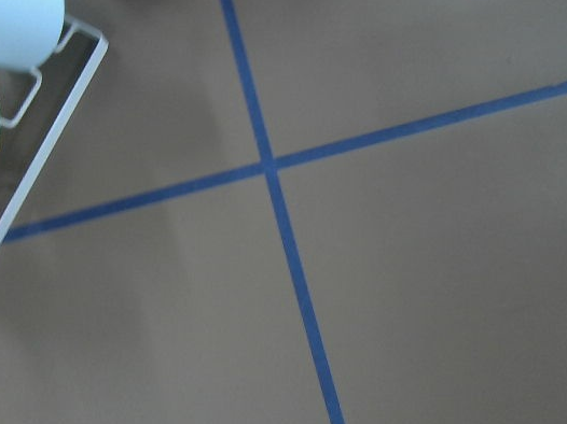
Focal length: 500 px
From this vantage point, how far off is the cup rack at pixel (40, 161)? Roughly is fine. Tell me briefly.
Around 38 cm.
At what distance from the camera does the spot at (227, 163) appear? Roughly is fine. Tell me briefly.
It's roughly 38 cm from the lens.
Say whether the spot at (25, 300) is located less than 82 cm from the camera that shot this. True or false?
true
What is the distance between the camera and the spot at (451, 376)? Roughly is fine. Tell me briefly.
I'd say 37 cm.
